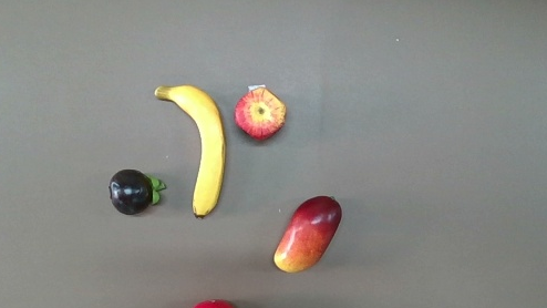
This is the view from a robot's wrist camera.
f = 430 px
To narrow the gap between the red-and-dark mango near (308, 235) and the yellow banana near (204, 145) by nudging only the yellow banana near (204, 145), which side of the yellow banana near (204, 145) do you touch, left or right, in the camera's view?
Answer:
left
Pushing the dark mangosteen near (133, 193) rightward: does that bring it nearer the image centre?
Answer:
yes
If a pan meant to centre the dark mangosteen near (133, 193) went the wrong way, which edge of the view would the dark mangosteen near (133, 193) drift toward, right or left?
Answer:
left
Cutting away the image from the top down, is the yellow banana near (204, 145) gone before the dark mangosteen near (133, 193)?
Answer:
yes
